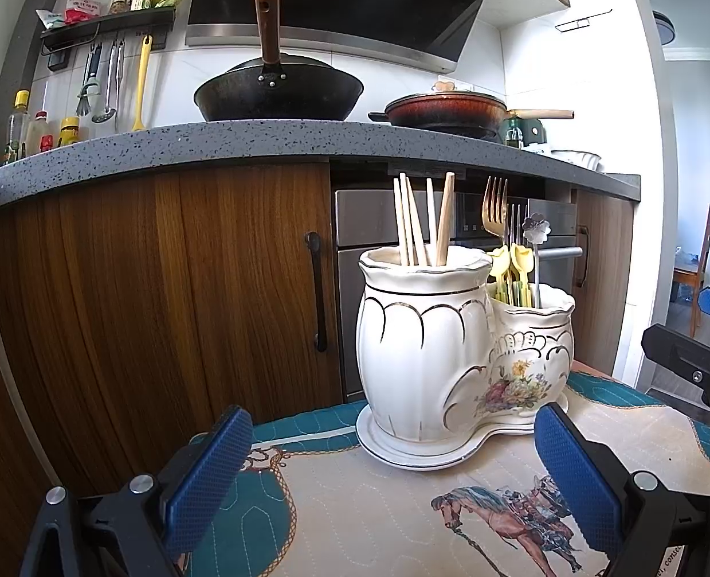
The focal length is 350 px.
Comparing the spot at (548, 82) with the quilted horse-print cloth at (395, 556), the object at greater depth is the spot at (548, 82).
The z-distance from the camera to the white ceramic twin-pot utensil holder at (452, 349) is 19 cm.
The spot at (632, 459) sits 19 cm from the camera.
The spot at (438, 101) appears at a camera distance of 73 cm.
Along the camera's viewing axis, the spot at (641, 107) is 75 cm out.
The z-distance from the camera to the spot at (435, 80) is 110 cm.
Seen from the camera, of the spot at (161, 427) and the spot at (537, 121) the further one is the spot at (537, 121).
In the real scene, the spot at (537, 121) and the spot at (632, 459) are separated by 126 cm, point to point.
